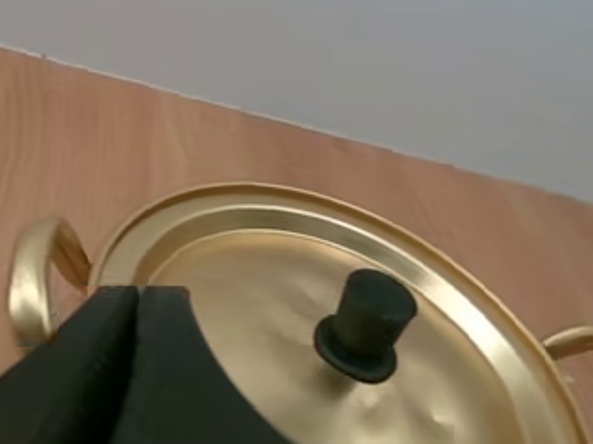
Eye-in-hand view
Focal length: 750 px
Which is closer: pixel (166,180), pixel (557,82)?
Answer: Pixel (166,180).
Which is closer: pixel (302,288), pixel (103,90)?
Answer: Pixel (302,288).
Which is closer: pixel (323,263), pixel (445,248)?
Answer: Pixel (323,263).
